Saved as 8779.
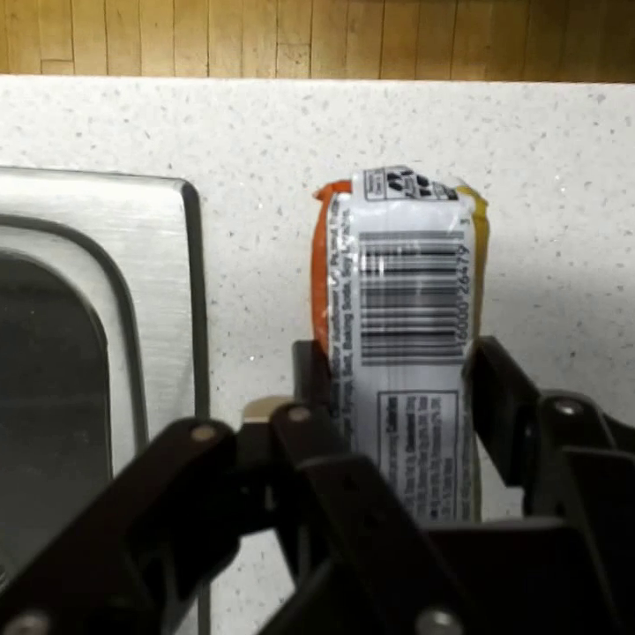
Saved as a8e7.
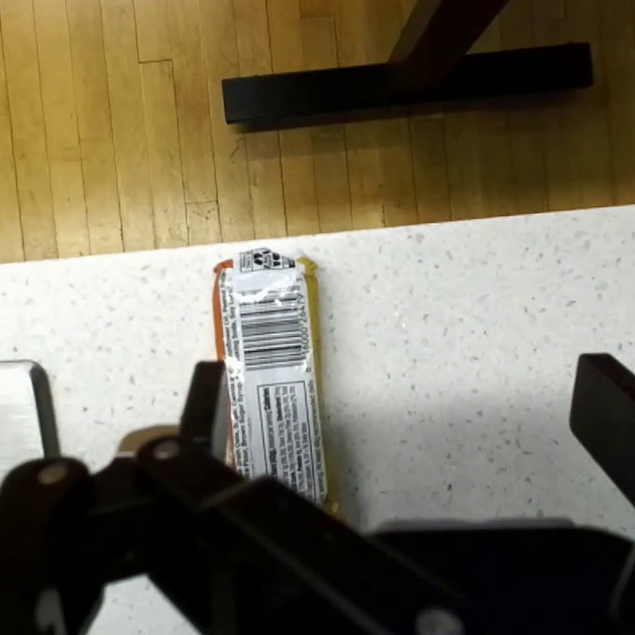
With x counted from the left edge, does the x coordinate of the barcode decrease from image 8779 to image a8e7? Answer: yes
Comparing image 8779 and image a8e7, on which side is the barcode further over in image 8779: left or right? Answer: right
